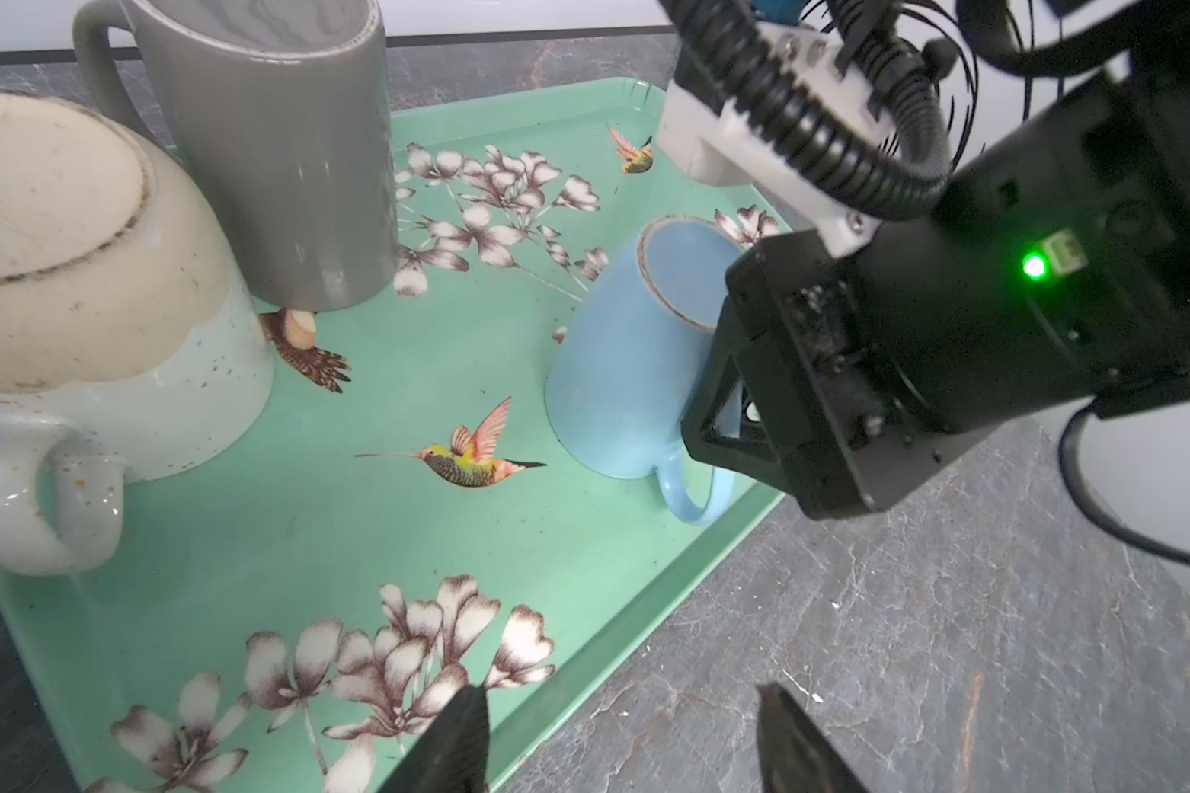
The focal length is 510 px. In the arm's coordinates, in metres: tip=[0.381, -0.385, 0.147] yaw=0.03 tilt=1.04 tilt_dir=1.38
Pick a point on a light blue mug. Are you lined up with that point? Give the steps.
Light blue mug: pixel (641, 332)
Going straight down, the gripper lands at: (499, 728)
Error right in the picture ≈ 0.026 m
Error up in the picture ≈ 0.120 m
Picture right, in the arm's axes = (cos(yaw), sin(yaw)) = (cos(0.03), sin(0.03)) = (1.000, 0.030)
Picture up, in the arm's axes = (-sin(yaw), cos(yaw)) = (-0.030, 1.000)
Move = error right × picture right + error up × picture up = 0.026 × (1.000, 0.030) + 0.120 × (-0.030, 1.000) = (0.022, 0.121) m
Target = tip + move = (0.381, -0.385) + (0.022, 0.121) = (0.403, -0.264) m
Length of the move = √(0.022² + 0.121²) = 0.123 m
Lined up (within 0.02 m)? 0.123 ≥ 0.02, so no
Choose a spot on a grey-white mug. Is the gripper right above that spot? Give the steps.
Grey-white mug: pixel (255, 27)
Going straight down, the gripper lands at: (499, 728)
Error right in the picture ≈ -0.118 m
Error up in the picture ≈ 0.184 m
Picture right, in the arm's axes = (cos(yaw), sin(yaw)) = (cos(0.03), sin(0.03)) = (1.000, 0.030)
Picture up, in the arm's axes = (-sin(yaw), cos(yaw)) = (-0.030, 1.000)
Move = error right × picture right + error up × picture up = -0.118 × (1.000, 0.030) + 0.184 × (-0.030, 1.000) = (-0.124, 0.180) m
Target = tip + move = (0.381, -0.385) + (-0.124, 0.180) = (0.257, -0.205) m
Length of the move = √((-0.124)² + 0.180²) = 0.219 m
Lined up (within 0.02 m)? 0.219 ≥ 0.02, so no
